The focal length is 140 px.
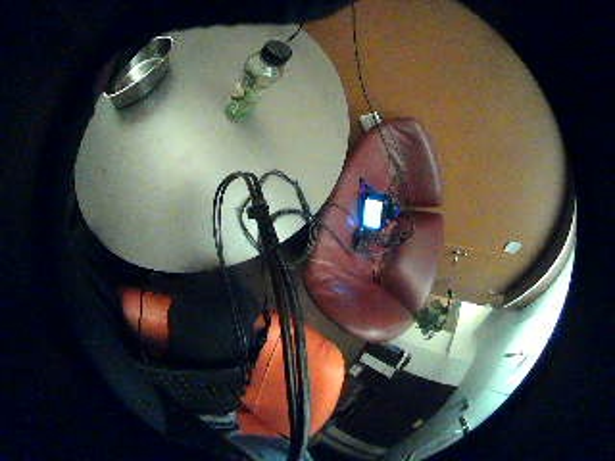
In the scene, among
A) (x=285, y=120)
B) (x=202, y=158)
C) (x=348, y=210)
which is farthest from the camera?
(x=348, y=210)

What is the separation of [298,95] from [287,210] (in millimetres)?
383

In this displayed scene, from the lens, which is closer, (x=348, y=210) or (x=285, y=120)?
(x=285, y=120)

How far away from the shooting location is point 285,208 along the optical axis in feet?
1.236

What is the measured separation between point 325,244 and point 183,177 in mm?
421

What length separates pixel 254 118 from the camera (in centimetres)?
30.0

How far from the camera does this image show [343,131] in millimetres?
502

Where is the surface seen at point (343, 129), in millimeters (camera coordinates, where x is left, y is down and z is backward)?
(-121, -363, -502)

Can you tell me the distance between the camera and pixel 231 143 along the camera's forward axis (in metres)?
0.276

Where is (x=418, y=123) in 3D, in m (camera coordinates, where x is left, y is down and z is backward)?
(-0.512, -0.476, -0.507)

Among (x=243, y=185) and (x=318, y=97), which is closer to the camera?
(x=243, y=185)

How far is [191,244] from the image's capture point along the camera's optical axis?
9.42 inches

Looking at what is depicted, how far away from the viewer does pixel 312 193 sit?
0.428 m

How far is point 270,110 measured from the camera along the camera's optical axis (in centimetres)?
32.2

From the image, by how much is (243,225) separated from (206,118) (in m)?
0.267

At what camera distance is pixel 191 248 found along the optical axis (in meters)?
0.239

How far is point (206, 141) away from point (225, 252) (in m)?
0.249

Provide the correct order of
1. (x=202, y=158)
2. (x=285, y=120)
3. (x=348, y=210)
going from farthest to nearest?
(x=348, y=210) → (x=285, y=120) → (x=202, y=158)

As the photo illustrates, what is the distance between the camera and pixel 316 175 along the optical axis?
43.2 cm

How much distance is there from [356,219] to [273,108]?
471mm

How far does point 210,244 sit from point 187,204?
0.318ft

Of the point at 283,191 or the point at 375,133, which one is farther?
the point at 375,133

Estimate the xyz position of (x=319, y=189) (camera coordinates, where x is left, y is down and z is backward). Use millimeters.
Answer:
(-24, -102, -444)
